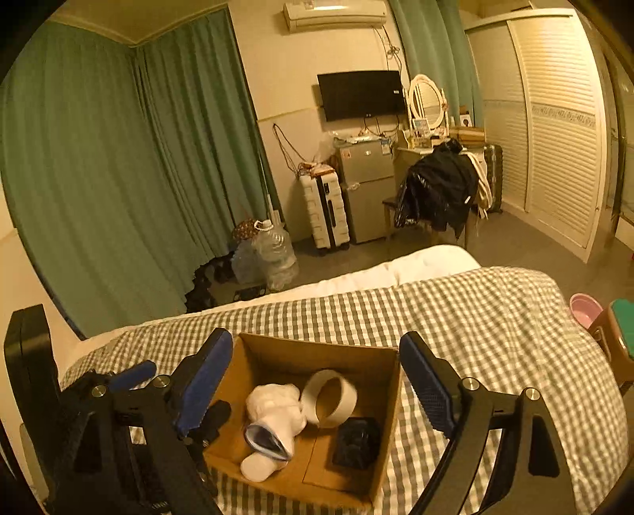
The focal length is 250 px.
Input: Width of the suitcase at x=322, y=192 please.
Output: About 26.2 cm.
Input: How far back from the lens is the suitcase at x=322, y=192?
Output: About 163.8 cm.
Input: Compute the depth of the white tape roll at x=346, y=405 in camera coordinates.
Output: About 26.0 cm.
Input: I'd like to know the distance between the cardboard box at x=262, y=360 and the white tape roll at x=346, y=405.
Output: About 14.3 cm.
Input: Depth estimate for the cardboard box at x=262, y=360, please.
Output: About 33.9 cm.
